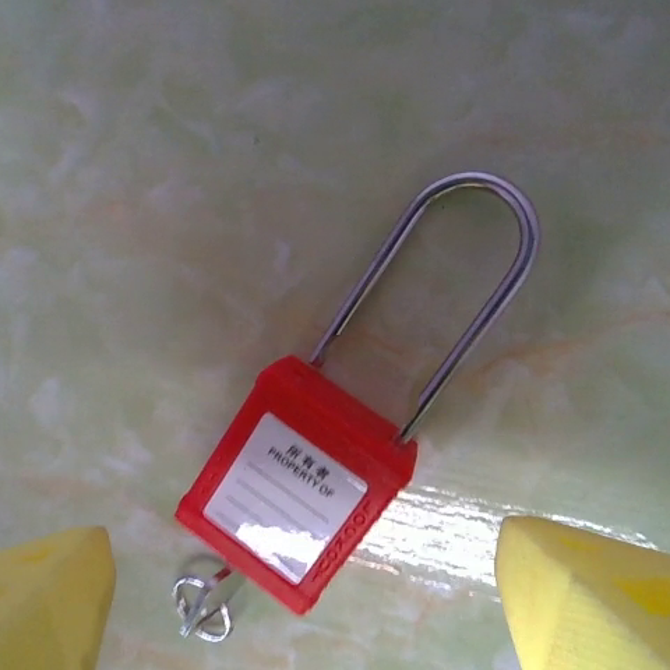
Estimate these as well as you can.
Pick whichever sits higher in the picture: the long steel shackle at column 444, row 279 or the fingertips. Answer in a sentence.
The long steel shackle at column 444, row 279 is higher in the picture.

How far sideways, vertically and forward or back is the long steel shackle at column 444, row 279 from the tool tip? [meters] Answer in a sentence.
That's 0.032 metres to the right, 0.032 metres up and 0.048 metres forward.

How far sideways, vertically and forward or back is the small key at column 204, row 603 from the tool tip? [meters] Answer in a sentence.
That's 0.027 metres to the left, 0.062 metres down and 0.039 metres forward.

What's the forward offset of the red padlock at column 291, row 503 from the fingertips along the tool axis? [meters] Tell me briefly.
0.025 metres more.

